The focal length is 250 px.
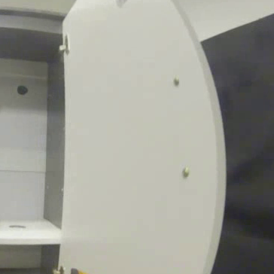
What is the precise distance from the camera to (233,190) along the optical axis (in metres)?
0.994

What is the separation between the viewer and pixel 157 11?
281 millimetres

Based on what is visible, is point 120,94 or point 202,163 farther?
point 120,94

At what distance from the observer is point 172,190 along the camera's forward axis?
25.0cm

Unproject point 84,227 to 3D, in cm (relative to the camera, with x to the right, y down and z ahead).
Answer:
(-7.9, 17.0, 37.5)

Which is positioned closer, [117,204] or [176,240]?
[176,240]

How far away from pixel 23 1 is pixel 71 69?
2.056m

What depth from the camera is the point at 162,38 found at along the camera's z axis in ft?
0.918

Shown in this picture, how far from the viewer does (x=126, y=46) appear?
0.342 metres

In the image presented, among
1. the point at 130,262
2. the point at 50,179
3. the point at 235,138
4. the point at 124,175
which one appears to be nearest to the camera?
the point at 130,262

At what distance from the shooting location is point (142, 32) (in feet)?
1.017

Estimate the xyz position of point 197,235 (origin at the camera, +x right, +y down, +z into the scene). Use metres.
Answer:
(0.064, 0.098, 0.211)

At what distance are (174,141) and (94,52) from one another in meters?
0.262

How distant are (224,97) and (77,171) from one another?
92.2 centimetres

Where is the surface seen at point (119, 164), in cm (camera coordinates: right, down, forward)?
(-2.4, 4.2, 33.4)

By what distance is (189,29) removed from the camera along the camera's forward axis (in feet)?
0.819

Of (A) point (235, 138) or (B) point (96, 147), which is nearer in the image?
(B) point (96, 147)

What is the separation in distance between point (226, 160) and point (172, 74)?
885mm

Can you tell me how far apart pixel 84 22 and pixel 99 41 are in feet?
0.355

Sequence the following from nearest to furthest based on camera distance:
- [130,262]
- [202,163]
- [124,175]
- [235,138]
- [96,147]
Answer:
[202,163], [130,262], [124,175], [96,147], [235,138]

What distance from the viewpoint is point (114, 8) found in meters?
0.363

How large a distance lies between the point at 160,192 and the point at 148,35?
0.217 meters

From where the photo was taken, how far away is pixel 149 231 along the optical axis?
0.861 ft
